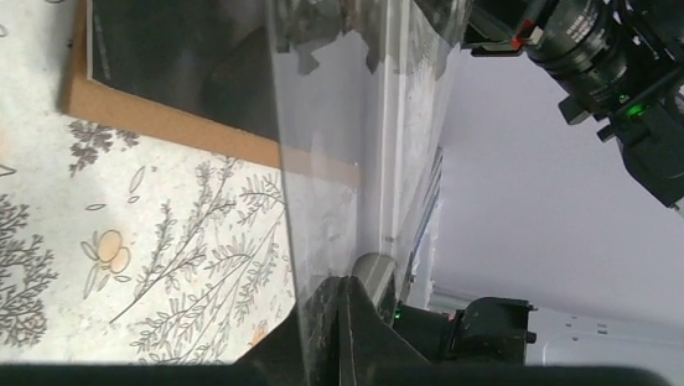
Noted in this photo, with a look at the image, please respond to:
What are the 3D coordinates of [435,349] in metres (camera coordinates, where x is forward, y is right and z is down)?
(0.523, 0.093, 0.156)

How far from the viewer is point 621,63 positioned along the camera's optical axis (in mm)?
373

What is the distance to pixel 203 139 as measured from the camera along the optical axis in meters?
0.193

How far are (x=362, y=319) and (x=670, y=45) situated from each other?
0.360 m

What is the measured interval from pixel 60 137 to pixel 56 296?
0.042 m

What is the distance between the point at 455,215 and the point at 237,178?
2.177 ft

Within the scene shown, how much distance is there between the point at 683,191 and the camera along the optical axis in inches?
15.32

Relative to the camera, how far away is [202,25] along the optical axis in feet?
0.584

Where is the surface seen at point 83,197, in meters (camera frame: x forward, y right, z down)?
(0.145, -0.070, 0.001)

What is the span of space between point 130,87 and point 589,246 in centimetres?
78.9

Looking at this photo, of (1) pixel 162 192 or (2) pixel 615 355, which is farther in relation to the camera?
(2) pixel 615 355

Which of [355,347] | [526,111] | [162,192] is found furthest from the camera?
[526,111]

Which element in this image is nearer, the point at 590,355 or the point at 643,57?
the point at 643,57

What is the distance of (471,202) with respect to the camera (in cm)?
82.5

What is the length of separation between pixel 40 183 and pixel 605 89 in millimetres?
375

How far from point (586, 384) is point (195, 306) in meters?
0.194

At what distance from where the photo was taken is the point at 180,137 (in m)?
0.179

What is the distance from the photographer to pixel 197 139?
0.190 metres

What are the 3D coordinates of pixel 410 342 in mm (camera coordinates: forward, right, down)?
(531, 69, 150)

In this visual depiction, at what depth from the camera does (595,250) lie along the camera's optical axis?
0.799 m

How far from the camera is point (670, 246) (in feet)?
2.466

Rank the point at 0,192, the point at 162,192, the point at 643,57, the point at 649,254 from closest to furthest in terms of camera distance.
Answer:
the point at 0,192 → the point at 162,192 → the point at 643,57 → the point at 649,254
